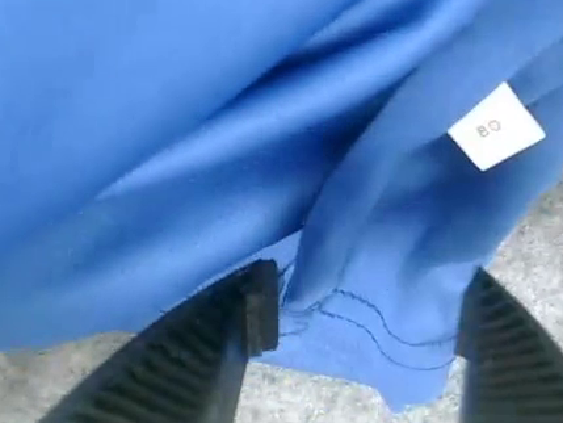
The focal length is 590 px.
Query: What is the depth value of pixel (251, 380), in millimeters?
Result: 171 mm.
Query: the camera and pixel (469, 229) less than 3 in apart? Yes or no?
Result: No.
